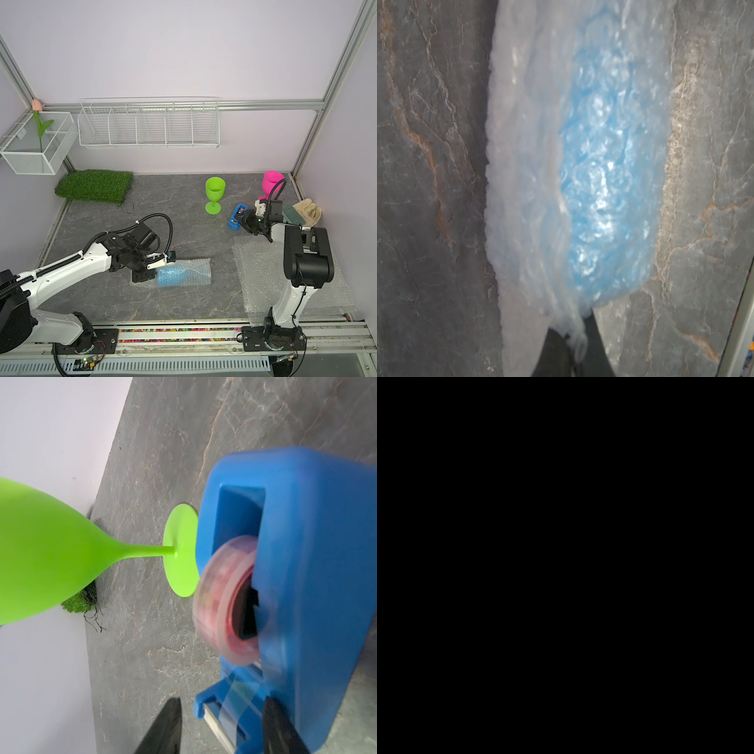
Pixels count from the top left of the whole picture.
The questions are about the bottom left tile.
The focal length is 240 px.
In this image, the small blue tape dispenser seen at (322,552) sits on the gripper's right.
